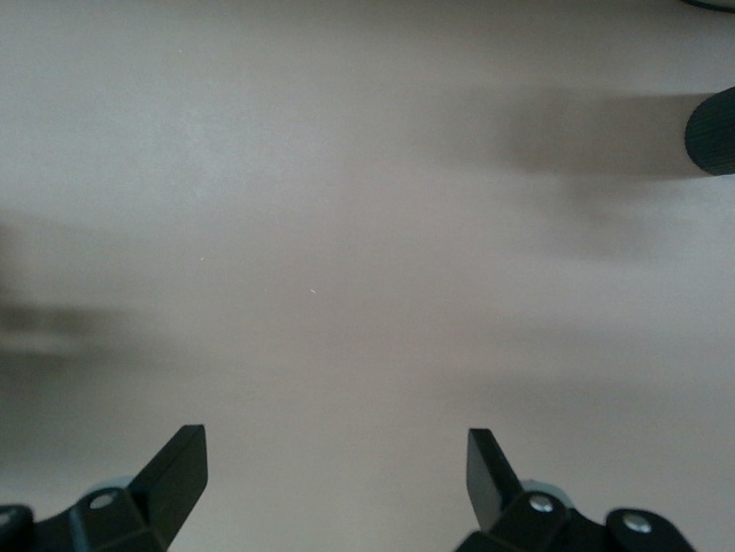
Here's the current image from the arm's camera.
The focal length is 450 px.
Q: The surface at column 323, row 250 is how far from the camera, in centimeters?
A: Approx. 56.4 cm.
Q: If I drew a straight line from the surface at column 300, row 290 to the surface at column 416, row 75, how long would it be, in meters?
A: Approx. 0.299 m.
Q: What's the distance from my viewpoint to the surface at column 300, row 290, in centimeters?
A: Approx. 57.3 cm.
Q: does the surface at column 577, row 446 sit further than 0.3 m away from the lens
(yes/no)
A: Yes.
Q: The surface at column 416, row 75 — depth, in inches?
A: Approx. 20.8 in.
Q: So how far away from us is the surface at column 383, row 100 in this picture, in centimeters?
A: Approx. 53.5 cm.
